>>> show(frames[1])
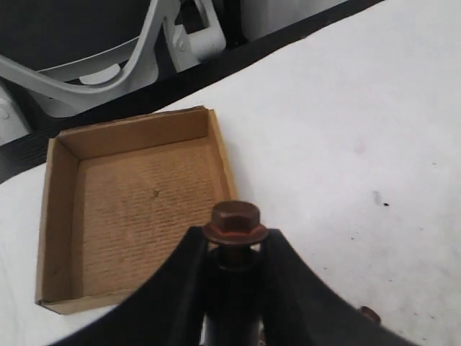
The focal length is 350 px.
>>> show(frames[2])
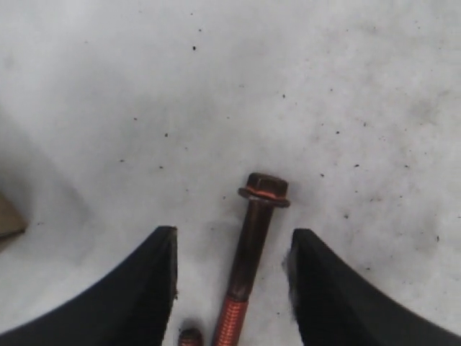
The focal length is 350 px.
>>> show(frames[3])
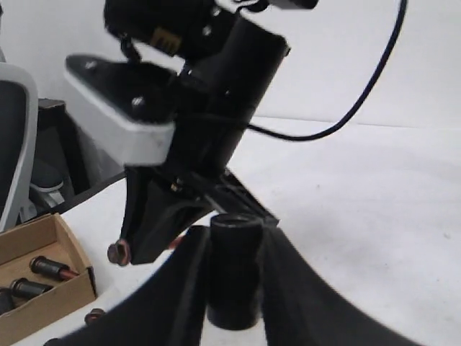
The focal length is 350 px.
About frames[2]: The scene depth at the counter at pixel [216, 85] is 145 millimetres.
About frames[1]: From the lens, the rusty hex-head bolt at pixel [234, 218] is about 104 millimetres away.
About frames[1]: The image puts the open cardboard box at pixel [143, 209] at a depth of 331 millimetres.
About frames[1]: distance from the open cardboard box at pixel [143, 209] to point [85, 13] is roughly 401 millimetres
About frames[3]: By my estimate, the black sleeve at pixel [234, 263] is 106 millimetres from the camera.
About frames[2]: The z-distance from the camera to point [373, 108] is 149 millimetres.
